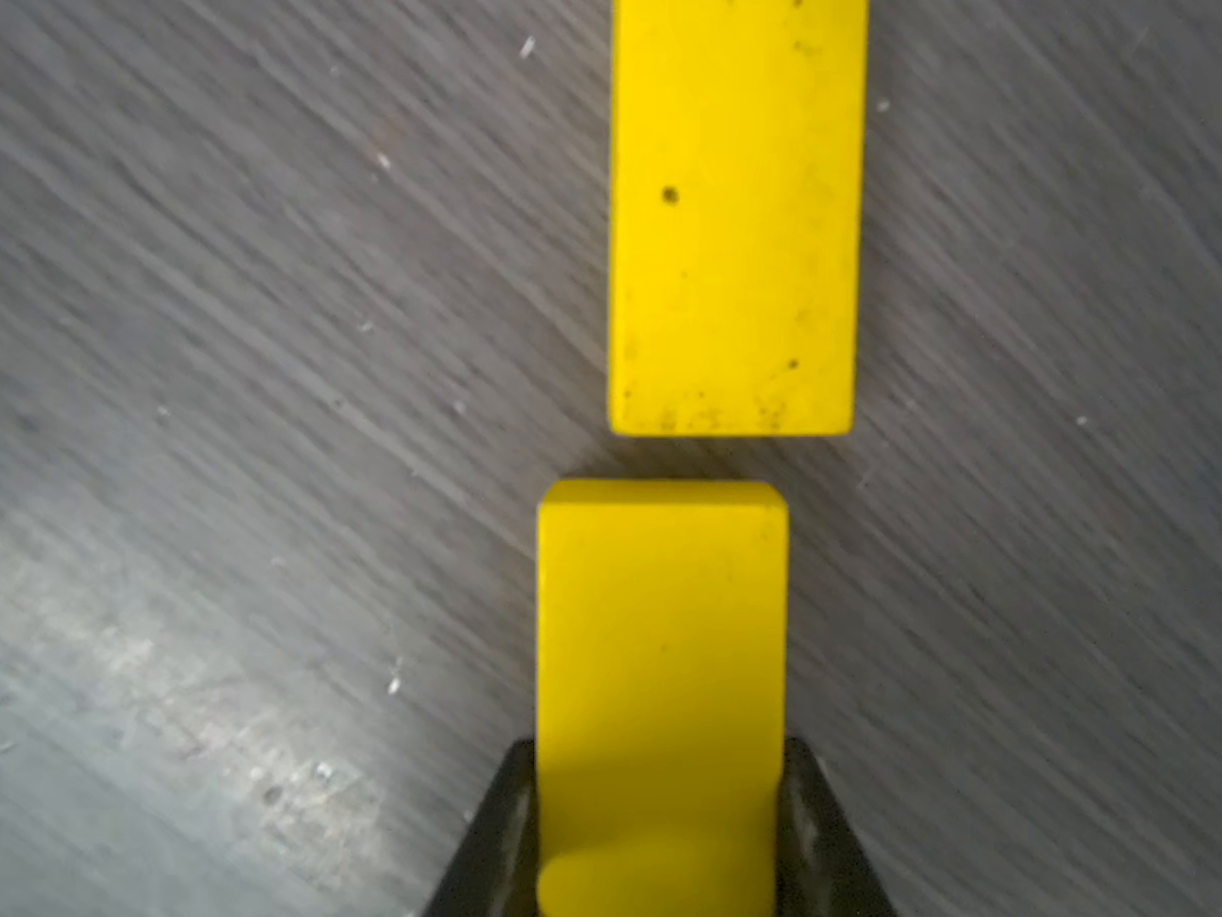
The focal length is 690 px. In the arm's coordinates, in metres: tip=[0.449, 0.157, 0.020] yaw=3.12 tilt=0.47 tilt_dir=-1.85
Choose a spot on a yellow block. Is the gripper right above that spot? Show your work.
Yellow block: at (661, 612)
Where the gripper would land: (673, 772)
Error right in the image ≈ -0.004 m
Error up in the image ≈ 0.025 m
Image right, in the arm's axes = (cos(yaw), sin(yaw)) = (cos(3.12), sin(3.12)) = (-1.000, 0.022)
Image up, in the arm's axes = (-sin(yaw), cos(yaw)) = (-0.022, -1.000)
Move = error right × image right + error up × image up = -0.004 × (-1.000, 0.022) + 0.025 × (-0.022, -1.000) = (0.003, -0.025) m
Goal = tip + move = (0.449, 0.157) + (0.003, -0.025) = (0.452, 0.132) m
Length of the move = √(0.003² + (-0.025)²) = 0.025 m
Lined up (within 0.02 m)? 0.025 ≥ 0.02, so no
